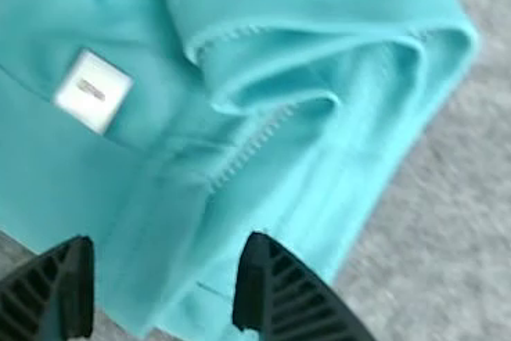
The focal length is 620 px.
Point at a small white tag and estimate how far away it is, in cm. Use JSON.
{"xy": [93, 89], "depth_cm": 15.5}
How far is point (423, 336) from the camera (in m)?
0.170
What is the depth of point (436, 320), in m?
0.170
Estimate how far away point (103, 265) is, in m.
0.156
